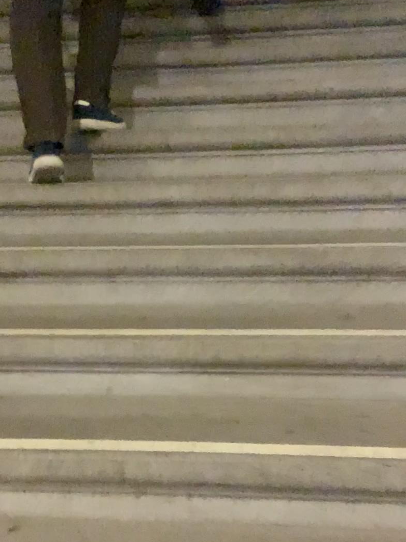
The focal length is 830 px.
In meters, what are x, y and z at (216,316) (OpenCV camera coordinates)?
(0.03, 0.11, 1.98)

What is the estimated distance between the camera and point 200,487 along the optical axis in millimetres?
1582

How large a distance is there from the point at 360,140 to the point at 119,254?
90cm

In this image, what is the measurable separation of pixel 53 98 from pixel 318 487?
160 cm

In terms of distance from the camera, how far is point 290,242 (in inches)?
88.5

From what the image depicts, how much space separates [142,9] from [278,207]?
63.7 inches

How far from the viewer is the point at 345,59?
3.08 meters

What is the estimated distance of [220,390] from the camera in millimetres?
1845

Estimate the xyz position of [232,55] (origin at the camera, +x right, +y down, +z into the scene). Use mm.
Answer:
(110, -812, 3188)

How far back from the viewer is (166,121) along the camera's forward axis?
113 inches

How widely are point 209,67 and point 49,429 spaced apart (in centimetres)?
182

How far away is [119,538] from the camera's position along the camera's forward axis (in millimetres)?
1521

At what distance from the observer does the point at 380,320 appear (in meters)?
1.94

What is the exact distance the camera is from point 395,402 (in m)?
1.78

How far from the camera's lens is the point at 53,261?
2.24 metres

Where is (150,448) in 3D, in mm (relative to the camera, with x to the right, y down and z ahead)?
(-102, 346, 1604)
